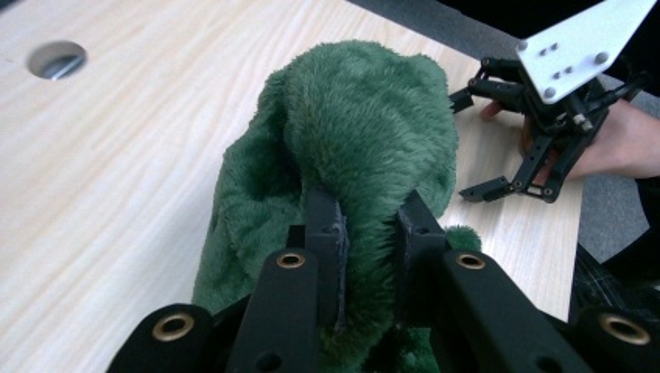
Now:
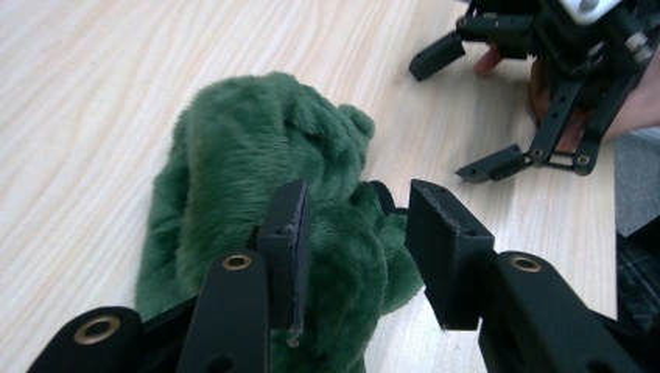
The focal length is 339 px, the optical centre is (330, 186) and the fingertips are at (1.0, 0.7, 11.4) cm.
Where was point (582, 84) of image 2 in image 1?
[553, 138]
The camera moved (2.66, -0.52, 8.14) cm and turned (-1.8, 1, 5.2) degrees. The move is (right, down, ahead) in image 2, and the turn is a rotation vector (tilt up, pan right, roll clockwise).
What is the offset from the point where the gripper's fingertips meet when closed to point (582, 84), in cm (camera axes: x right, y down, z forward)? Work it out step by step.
Same point in image 1: (553, 138)
Lens distortion: small
Corrected for the turn = (553, 138) rotated by (1.8, -1, -5.2) degrees = (540, 108)
Disparity in x = 540 - 582 = -42 px
Pixels from centre = 540 - 330 = 210 px
Depth = (focal length * move right - pixels from centre * move ahead) / disparity = (339 * 2.66 - 210 * 8.14) / (-42) = (901.74 - 1709.4) / (-42) = -807.66 / (-42) = 19.2 cm
Right of the camera ~ 14.5 cm
Down from the camera ~ -5.9 cm
From the fingertips = (right, down, depth) - fingertips = (14.5, -5.9, 19.2) - (1.0, 0.7, 11.4) = (13.5, -6.6, 7.8) cm
Between the fingers? no
